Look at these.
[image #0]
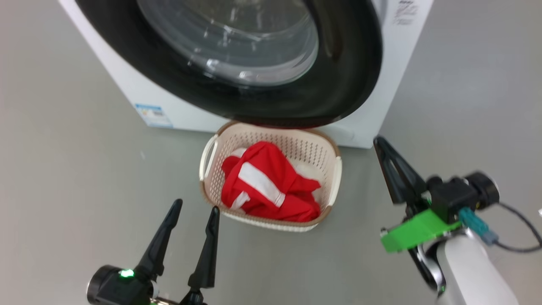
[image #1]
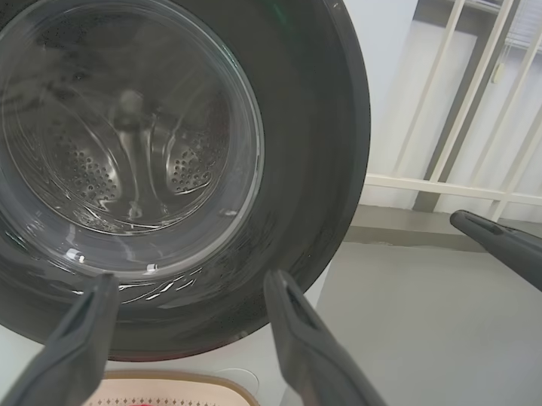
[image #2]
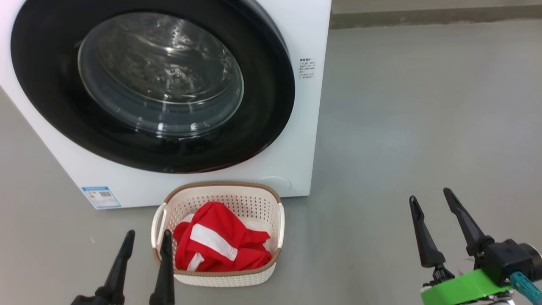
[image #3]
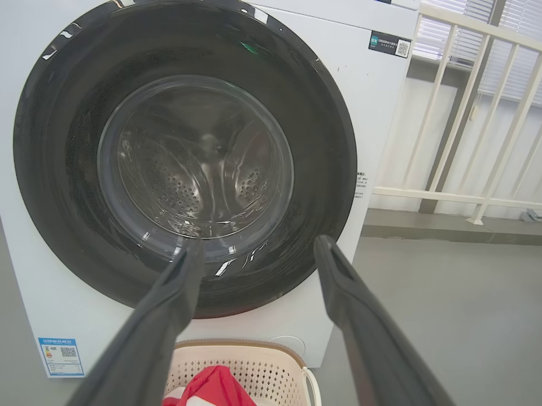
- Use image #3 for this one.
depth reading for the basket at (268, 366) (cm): 56.6
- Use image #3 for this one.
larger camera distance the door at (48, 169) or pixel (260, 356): pixel (260, 356)
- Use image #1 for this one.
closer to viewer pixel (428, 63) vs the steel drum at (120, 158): steel drum at (120, 158)
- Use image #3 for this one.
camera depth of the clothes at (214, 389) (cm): 46.8
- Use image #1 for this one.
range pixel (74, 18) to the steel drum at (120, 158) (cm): 16.6
